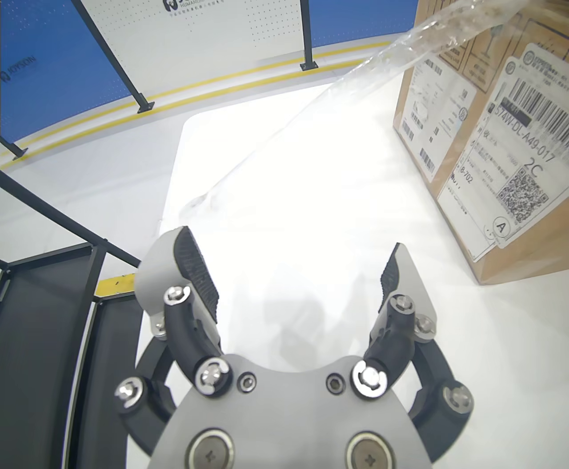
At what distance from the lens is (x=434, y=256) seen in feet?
0.633

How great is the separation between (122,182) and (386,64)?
1610mm

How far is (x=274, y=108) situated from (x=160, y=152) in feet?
4.559

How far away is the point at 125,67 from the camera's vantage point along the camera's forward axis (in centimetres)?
158.0

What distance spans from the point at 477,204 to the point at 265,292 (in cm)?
19.6

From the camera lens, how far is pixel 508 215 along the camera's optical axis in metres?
0.140

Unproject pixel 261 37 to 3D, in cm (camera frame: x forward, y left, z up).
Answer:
(160.6, 22.6, 156.9)

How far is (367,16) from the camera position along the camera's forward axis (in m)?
1.569

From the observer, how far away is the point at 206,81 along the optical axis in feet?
5.945

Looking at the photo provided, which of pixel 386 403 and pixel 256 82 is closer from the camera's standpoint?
pixel 386 403

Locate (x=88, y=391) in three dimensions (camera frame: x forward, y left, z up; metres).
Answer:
(0.635, 0.659, -0.514)

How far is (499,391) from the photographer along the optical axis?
0.133 meters

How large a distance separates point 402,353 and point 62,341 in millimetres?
612

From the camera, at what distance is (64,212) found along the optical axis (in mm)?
1222

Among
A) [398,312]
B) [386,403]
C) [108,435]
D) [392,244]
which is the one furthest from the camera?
[108,435]

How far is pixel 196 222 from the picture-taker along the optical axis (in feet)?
0.827

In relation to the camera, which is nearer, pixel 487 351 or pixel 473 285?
pixel 487 351

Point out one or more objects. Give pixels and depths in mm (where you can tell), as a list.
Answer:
- large label (511,146): 126 mm
- clear tape strip (356,85)
- box (530,261)
- small label (438,130): 197 mm
